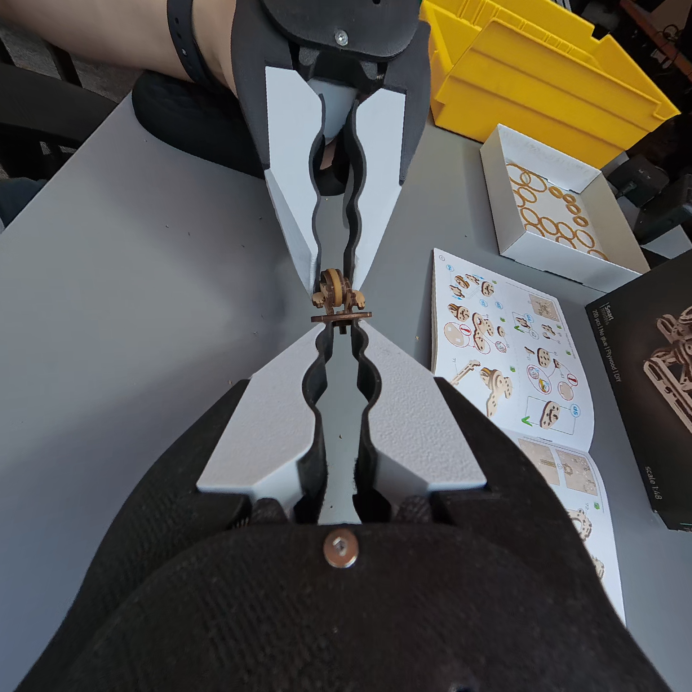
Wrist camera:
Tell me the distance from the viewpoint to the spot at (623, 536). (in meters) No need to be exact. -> About 0.20 meters.
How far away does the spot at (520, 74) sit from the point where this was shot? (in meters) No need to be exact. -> Roughly 0.32 meters.
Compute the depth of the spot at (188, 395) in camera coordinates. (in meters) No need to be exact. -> About 0.16 meters.
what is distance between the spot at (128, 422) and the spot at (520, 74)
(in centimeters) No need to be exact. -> Estimated: 48 centimeters.
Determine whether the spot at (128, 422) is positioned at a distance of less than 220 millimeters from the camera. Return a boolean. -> true
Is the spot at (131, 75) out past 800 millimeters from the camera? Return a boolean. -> true
